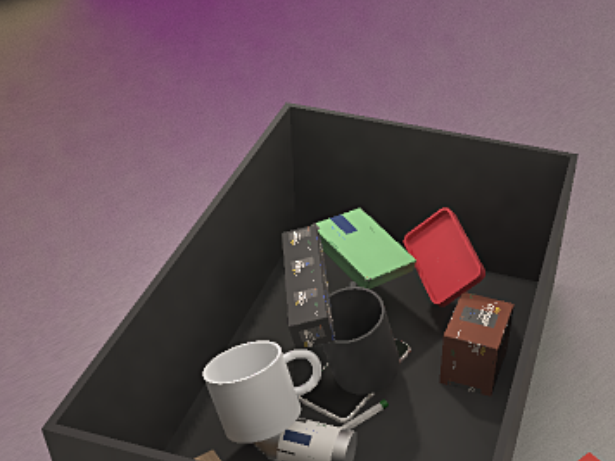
[request] How much distance separates the camera from the mug located at <368, 353> in centimetres?
[reply] 107.7 cm
[request] How much distance separates the camera from the bottle located at <313, 448> in centimetres?
[reply] 102.4 cm
[request] How much distance separates the camera from pixel <332, 156> in centimetres?
[reply] 129.9 cm
[request] How much distance separates the camera from pixel <301, 370> in centimetres?
[reply] 118.2 cm
[request] How much distance separates the camera from pixel <486, 311> in centimetres?
[reply] 113.3 cm
[request] How much distance separates the camera from pixel <76, 35> in centimetres?
[reply] 193.9 cm
[request] Is pixel <418, 182> more in the foreground than pixel <500, 57>? True or false?
[reply] true
